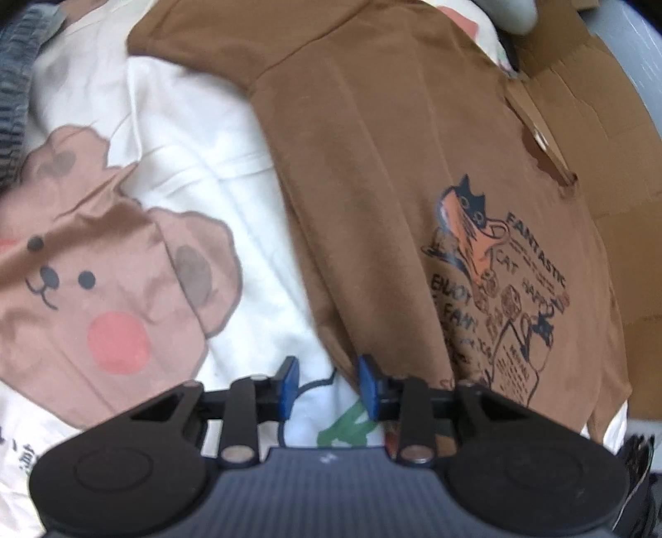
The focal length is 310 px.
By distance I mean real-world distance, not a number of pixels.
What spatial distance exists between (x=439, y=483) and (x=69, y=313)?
0.572ft

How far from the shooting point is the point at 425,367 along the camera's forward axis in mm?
157

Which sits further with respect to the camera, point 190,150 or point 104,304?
point 190,150

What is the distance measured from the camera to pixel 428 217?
19.2 centimetres

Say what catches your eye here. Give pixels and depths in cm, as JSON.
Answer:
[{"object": "bear motif", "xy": [95, 273], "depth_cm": 12.4}]

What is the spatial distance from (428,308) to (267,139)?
13.3cm

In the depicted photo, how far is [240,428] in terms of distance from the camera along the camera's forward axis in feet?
0.220

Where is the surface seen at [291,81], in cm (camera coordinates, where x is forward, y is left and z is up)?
(17.0, 2.4, 13.8)

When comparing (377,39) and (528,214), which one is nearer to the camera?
(377,39)

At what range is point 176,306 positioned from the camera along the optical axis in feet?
0.455

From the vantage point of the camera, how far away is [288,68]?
17.1 cm

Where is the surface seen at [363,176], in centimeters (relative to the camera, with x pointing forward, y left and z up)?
(17.1, -2.2, 6.5)

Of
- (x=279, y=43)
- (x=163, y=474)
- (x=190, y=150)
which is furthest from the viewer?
(x=279, y=43)

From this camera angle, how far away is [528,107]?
1.225 ft

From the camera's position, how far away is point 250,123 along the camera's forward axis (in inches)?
6.49

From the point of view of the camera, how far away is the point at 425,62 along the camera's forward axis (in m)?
0.217

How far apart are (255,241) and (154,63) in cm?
15.1

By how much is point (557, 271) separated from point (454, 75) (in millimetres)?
231
